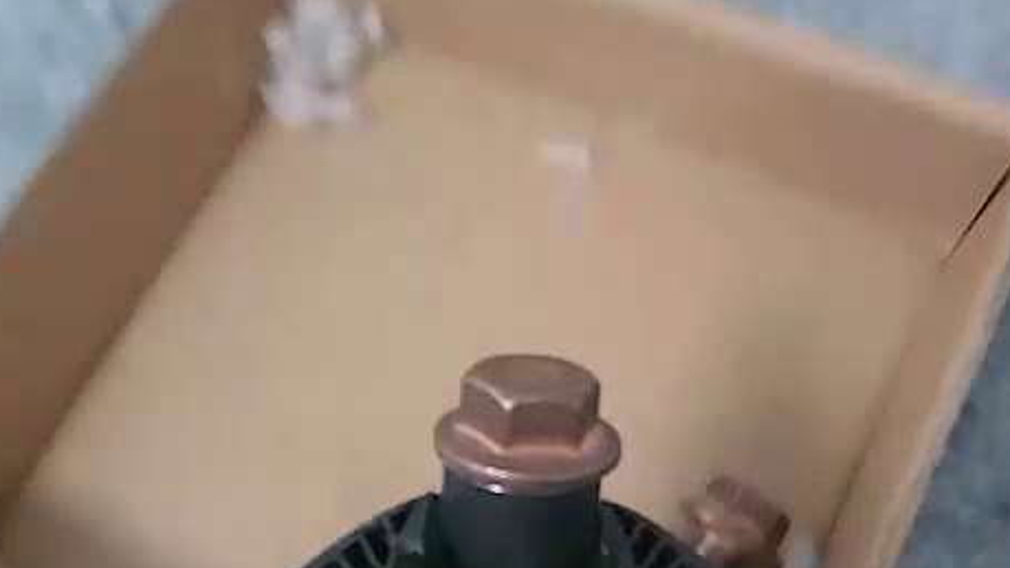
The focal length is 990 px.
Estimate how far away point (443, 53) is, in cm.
22.1
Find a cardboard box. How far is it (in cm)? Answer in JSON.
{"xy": [192, 364], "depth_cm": 21.0}
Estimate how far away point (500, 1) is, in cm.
19.4
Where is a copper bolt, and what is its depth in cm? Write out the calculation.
Position in the image: (527, 432)
Endpoints: (438, 424), (606, 424)
Size in pixels = 606 − 438 = 168 px
Physical size ≈ 1.9 cm
Depth = focal length × physical size ÷ size in pixels = 990 × 1.9 ÷ 168 = 11.2 cm
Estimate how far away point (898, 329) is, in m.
0.20
